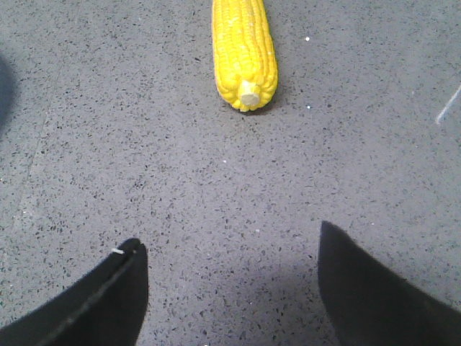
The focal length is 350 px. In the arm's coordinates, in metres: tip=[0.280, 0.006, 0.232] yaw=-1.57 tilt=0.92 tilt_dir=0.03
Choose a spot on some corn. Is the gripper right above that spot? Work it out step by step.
Corn: at (245, 63)
Spot straight below the gripper: (244, 321)
Gap right in the picture: about 0.007 m
Gap up in the picture: about 0.170 m
Picture right, in the arm's axes = (cos(yaw), sin(yaw)) = (cos(-1.57), sin(-1.57)) = (0.001, -1.000)
Picture up, in the arm's axes = (-sin(yaw), cos(yaw)) = (1.000, 0.001)
Move = gap right * picture right + gap up * picture up = 0.007 * (0.001, -1.000) + 0.170 * (1.000, 0.001) = (0.170, -0.007) m
Goal = tip + move = (0.280, 0.006) + (0.170, -0.007) = (0.450, -0.001) m
Length of the move = sqrt(0.170^2 + (-0.007)^2) = 0.170 m
Lined up (within 0.02 m)? 0.170 >= 0.02, so no
